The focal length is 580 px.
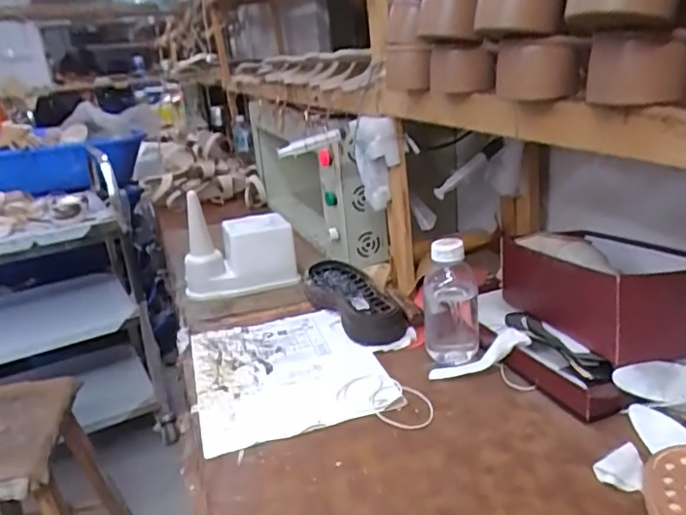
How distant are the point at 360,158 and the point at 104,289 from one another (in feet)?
4.25

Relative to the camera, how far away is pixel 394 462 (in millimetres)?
582

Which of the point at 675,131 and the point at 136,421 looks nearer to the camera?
the point at 675,131

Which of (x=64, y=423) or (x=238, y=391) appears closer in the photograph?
(x=238, y=391)

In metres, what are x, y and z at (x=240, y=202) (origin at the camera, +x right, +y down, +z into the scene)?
(-0.296, -0.159, 1.676)

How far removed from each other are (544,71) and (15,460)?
3.535ft

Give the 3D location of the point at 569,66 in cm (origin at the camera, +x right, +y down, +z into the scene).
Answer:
(18.6, -15.7, 47.6)

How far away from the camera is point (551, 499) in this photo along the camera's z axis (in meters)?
0.52

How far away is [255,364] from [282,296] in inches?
9.60

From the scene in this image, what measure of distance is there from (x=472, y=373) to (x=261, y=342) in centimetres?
30.8

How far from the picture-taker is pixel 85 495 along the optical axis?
1391mm

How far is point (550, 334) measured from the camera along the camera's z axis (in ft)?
2.31

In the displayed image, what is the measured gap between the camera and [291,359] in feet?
2.60

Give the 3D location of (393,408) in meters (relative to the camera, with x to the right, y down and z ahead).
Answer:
(0.057, 0.172, 0.661)

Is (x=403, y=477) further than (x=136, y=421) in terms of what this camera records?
No

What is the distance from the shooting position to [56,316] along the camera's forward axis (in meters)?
1.66

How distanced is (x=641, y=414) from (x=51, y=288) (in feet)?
6.17

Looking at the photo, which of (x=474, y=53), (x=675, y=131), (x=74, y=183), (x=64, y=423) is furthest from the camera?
(x=74, y=183)

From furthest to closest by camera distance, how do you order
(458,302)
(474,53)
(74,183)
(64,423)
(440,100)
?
(74,183) → (64,423) → (458,302) → (440,100) → (474,53)

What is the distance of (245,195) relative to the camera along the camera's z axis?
164.2 centimetres

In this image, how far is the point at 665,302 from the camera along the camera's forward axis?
600 millimetres

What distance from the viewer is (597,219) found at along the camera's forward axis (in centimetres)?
80.8

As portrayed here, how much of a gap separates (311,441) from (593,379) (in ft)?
1.01
